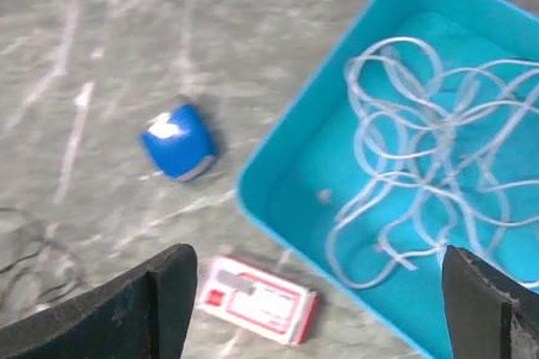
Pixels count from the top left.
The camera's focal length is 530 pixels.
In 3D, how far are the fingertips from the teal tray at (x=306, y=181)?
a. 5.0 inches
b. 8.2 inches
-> b
